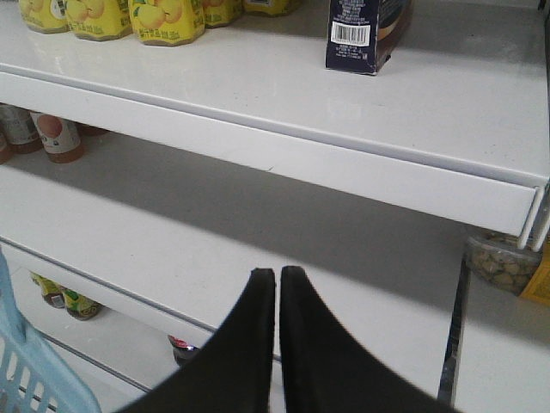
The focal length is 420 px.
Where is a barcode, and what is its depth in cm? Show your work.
Position in the image: (342, 33)
Opposite edges: (331, 32), (368, 36)
Span in the image = sqrt((368 - 331)^2 + (36 - 32)^2) = 37 px
Physical span: about 3.0 cm
Depth = focal length * physical span / span in the image = 420 * 3.0 / 37 = 34.1 cm
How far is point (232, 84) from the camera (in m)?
0.33
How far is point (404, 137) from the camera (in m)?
0.26
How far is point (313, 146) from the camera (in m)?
0.27
